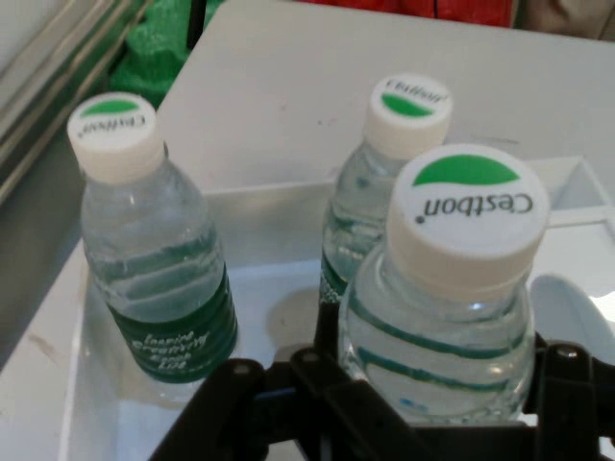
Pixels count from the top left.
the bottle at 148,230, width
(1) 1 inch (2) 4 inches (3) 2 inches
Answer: (3)
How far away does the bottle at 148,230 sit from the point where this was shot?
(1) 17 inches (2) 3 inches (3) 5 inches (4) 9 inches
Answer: (4)
